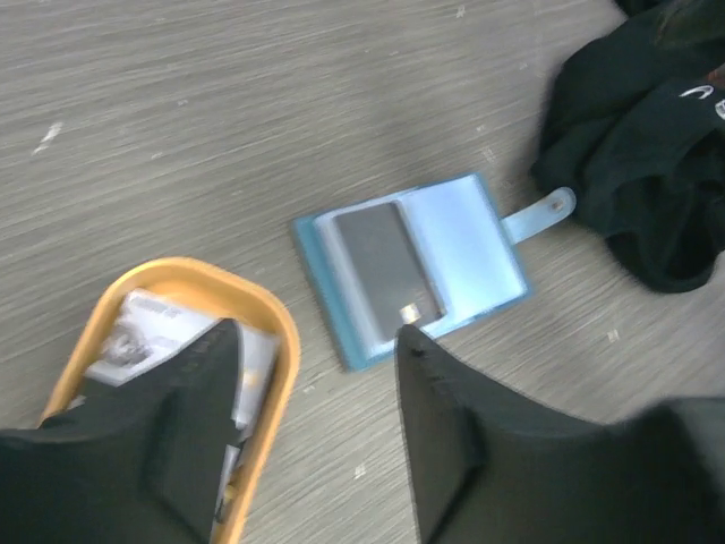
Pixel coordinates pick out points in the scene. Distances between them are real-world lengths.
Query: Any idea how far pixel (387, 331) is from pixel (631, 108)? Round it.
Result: 29 centimetres
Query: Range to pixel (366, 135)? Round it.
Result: 36 centimetres
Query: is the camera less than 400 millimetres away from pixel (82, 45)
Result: yes
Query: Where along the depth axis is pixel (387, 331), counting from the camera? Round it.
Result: 31 centimetres
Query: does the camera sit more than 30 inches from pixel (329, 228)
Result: no
